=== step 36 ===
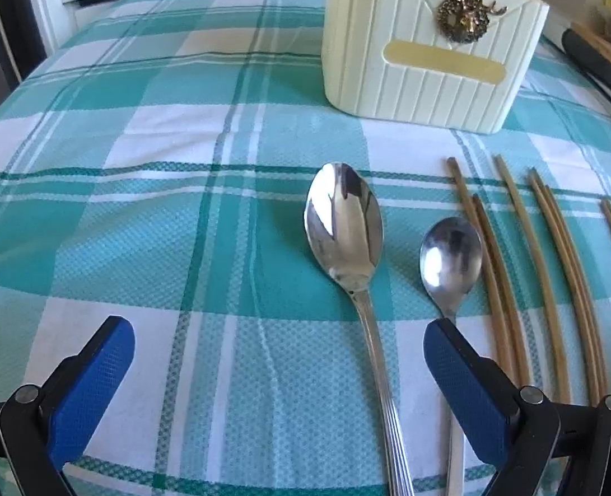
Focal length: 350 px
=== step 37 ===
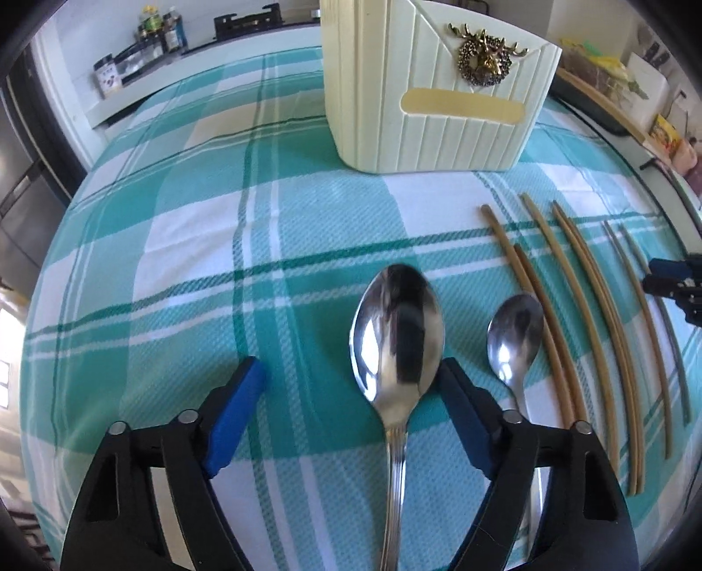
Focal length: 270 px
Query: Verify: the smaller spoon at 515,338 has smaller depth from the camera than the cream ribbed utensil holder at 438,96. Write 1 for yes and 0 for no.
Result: 1
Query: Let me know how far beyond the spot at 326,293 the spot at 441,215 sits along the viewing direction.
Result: about 2.5 centimetres
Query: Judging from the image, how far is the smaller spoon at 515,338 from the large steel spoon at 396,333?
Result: about 5.7 centimetres
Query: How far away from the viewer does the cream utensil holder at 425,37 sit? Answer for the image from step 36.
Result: about 18.6 centimetres
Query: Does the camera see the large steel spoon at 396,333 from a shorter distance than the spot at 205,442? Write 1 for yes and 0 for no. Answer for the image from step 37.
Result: 0
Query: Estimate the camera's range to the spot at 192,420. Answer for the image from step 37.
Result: about 6.7 centimetres
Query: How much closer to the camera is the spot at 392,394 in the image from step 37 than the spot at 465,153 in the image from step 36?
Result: 13.2 centimetres
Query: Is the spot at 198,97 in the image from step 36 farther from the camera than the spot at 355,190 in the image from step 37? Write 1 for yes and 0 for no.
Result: 1
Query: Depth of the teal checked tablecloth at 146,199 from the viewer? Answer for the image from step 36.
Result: about 18.5 centimetres
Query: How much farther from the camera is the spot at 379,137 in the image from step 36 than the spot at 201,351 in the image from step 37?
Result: 11.5 centimetres
